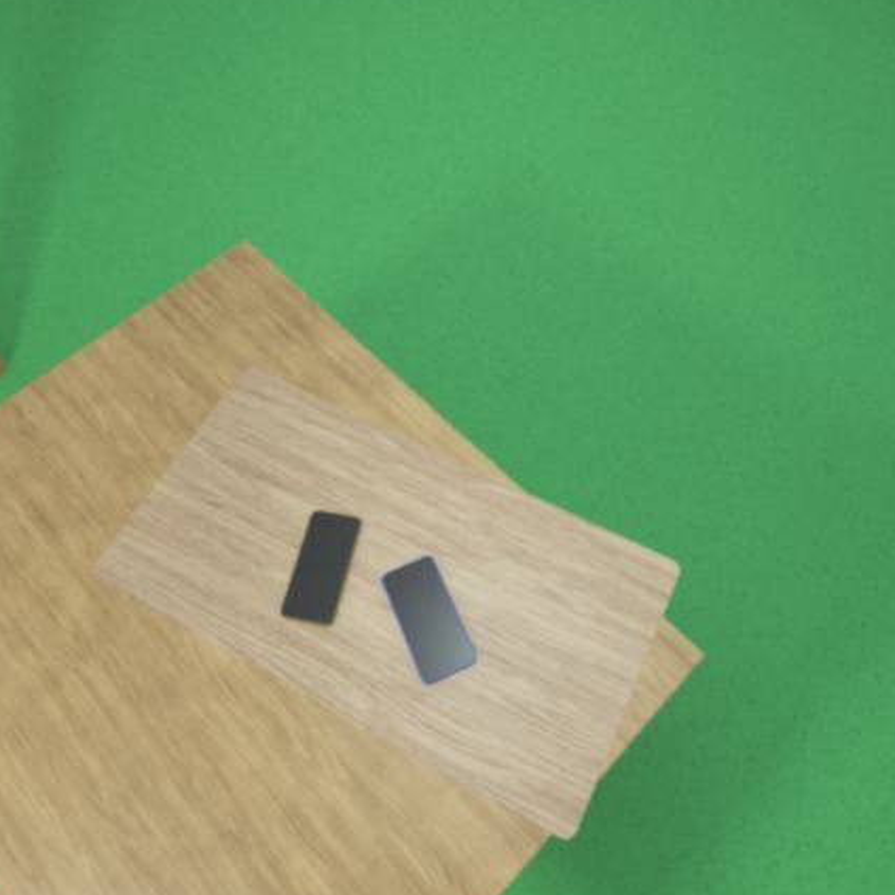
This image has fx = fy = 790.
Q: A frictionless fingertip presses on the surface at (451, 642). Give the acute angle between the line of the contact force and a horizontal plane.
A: 90 degrees
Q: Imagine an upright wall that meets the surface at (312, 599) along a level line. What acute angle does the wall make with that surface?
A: 90 degrees
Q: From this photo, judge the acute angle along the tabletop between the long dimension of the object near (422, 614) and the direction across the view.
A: 67 degrees
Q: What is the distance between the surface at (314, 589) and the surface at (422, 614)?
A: 141 mm
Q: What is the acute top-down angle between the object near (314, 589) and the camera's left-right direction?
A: 78 degrees
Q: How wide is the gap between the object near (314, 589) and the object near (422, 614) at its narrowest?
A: 43 mm
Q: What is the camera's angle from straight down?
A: 27 degrees
